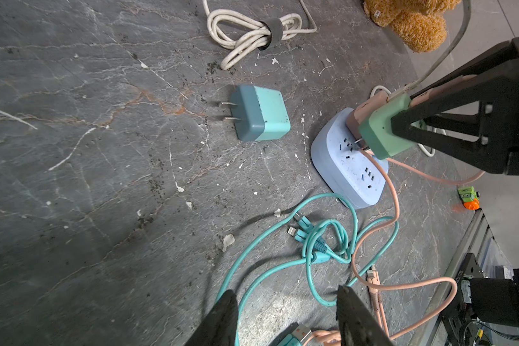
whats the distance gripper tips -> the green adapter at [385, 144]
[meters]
roughly 0.158 m
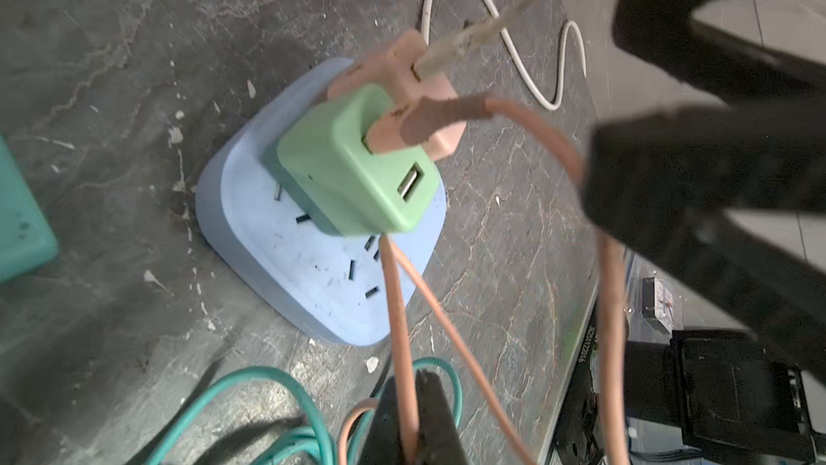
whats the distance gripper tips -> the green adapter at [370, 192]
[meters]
roughly 0.051 m
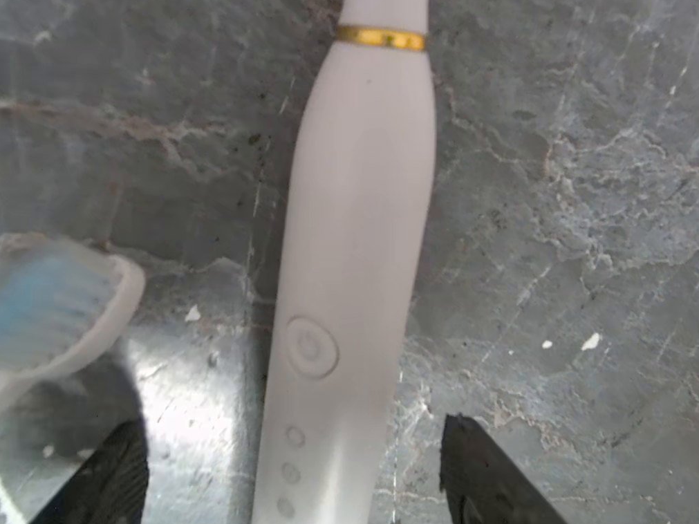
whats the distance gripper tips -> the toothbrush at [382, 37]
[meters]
roughly 0.078 m
